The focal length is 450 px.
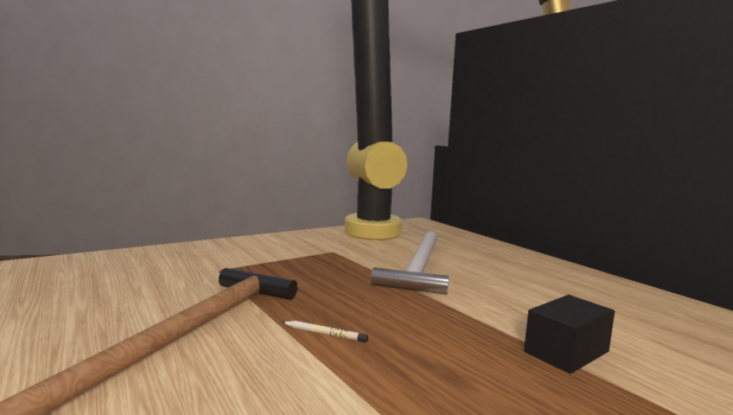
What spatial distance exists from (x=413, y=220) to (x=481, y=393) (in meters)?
0.744

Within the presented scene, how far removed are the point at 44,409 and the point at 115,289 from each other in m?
0.292

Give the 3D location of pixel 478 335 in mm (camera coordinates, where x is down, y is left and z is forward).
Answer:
(147, -129, 519)

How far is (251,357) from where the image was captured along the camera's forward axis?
45.3cm

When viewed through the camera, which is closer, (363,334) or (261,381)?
(261,381)

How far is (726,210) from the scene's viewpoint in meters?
0.689

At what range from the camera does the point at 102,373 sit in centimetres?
38.8

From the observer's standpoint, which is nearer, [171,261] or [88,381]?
[88,381]

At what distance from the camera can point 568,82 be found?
89.3cm

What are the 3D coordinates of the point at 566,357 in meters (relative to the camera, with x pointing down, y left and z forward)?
(0.148, -0.197, 0.443)

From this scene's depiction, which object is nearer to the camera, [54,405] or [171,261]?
[54,405]

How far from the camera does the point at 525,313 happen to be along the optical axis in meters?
0.587

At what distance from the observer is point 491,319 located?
0.564 metres

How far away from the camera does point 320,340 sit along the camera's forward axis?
49.2 cm

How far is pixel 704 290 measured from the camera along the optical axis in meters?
0.721

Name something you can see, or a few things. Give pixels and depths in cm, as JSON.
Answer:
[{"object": "hammer", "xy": [143, 343], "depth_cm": 43.0}, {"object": "pen", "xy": [328, 331], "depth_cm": 50.1}, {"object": "block", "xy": [569, 332], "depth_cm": 43.9}]

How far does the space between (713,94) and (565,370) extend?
536 millimetres

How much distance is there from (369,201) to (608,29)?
547 millimetres
